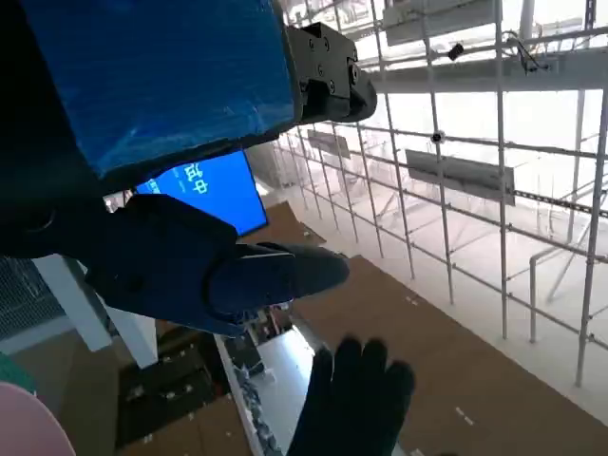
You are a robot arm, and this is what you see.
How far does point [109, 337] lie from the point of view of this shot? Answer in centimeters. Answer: 96.9cm
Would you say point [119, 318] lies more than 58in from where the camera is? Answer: No
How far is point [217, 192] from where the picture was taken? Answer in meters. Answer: 1.155m
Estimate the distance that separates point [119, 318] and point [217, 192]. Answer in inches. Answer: 17.8in
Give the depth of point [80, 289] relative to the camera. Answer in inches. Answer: 35.7in
